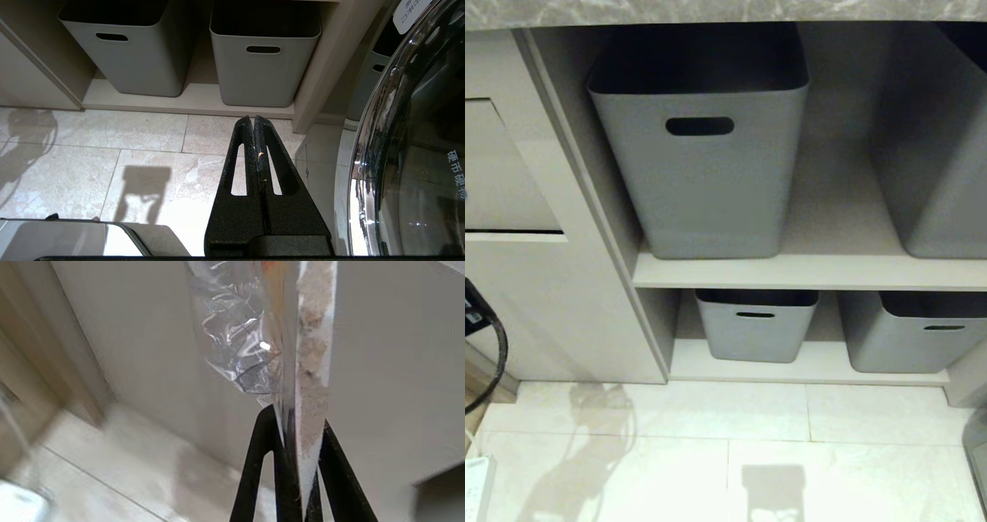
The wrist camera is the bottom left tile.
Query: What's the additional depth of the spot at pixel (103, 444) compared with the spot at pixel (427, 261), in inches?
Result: 20
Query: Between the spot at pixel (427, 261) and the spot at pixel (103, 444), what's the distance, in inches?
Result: 24
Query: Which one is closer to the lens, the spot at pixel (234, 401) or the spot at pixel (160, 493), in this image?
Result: spot at pixel (234, 401)
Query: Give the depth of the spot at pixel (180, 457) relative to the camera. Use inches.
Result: 27
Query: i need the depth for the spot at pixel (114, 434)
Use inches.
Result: 28
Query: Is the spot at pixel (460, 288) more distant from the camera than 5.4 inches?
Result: yes
